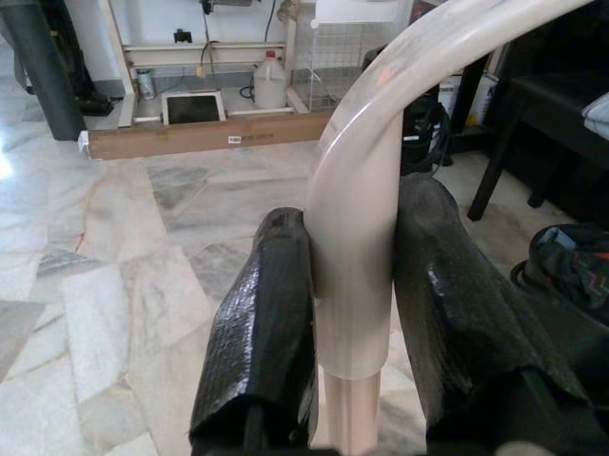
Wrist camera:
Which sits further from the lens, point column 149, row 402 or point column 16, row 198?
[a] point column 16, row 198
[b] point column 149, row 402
[a]
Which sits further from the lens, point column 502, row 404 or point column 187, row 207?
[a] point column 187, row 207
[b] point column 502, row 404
[a]
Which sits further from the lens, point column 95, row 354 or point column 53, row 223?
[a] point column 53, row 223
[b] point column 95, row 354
[a]
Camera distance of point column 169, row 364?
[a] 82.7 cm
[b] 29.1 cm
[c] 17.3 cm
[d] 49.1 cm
[a]
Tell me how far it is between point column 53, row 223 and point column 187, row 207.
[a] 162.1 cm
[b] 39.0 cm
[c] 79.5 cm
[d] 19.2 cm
[b]
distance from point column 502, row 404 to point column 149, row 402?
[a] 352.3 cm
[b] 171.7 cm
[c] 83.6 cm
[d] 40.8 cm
[c]
